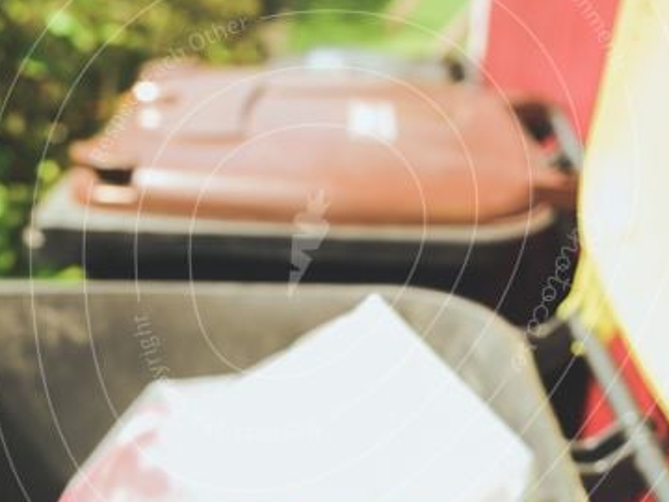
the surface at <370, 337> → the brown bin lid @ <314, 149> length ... 29 centimetres
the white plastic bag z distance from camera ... 80 centimetres
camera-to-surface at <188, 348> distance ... 93 centimetres
